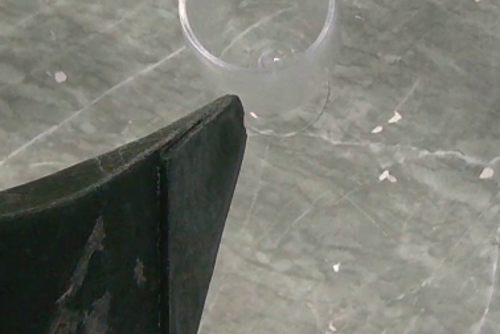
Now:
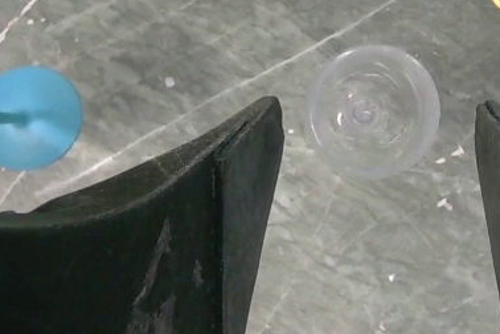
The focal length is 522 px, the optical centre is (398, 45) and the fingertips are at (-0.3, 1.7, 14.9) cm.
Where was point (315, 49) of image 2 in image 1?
[225, 25]
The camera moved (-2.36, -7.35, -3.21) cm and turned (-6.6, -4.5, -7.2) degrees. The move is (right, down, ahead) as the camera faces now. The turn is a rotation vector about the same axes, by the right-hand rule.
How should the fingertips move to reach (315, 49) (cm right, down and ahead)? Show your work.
In image 1: (225, 25)
Lens distortion: small
With the camera's turn undone = (225, 25) rotated by (6.6, 4.5, 7.2) degrees = (275, -53)
Parallax in y = -53 - 49 = -102 px
Pixels from centre = -53 - 45 = -98 px
Depth = (focal length × move down - pixels from centre × move ahead) / parallax = (522 × (-7.35) - (-98) × (-3.21)) / (-102) = (-3836.7 - 314.58) / (-102) = -4151.28 / (-102) = 40.7 cm
Right of the camera = (x - centre x) × depth / focal length = (315 - 398) × 40.7 / 522 = -6.5 cm
Down from the camera = (y - centre y) × depth / focal length = (49 - 45) × 40.7 / 522 = 0.3 cm
Offset = (right, down, depth) - fingertips = (-6.5, 0.3, 40.7) - (-0.3, 1.7, 14.9) = (-6.2, -1.4, 25.8) cm
Between the fingers? no
